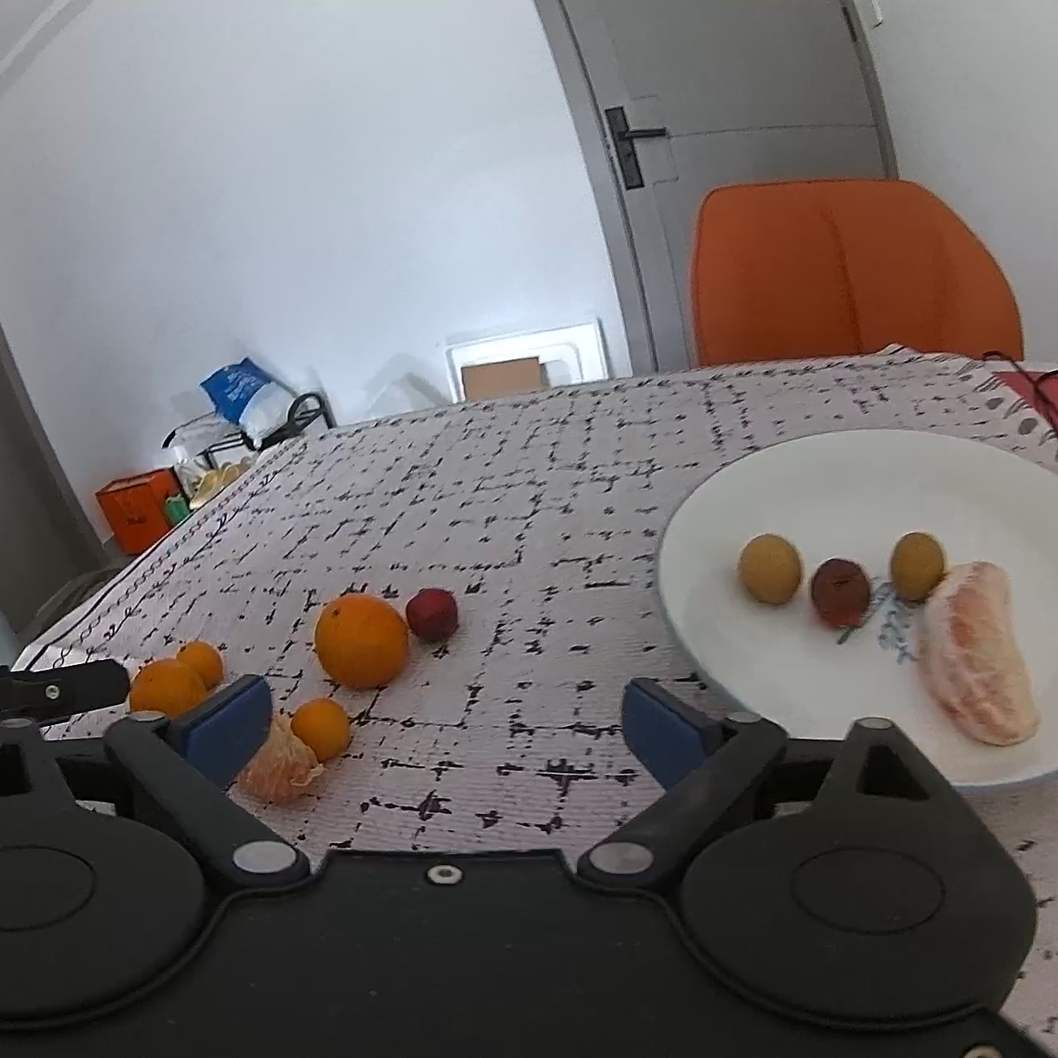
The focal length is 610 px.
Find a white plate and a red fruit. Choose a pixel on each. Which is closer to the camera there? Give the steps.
White plate: pixel (836, 494), depth ≈ 23.5 cm
Red fruit: pixel (434, 611), depth ≈ 26.1 cm
Depths: 23.5 < 26.1
Closer: white plate
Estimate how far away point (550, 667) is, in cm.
23.2
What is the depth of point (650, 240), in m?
1.419
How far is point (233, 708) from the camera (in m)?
0.109
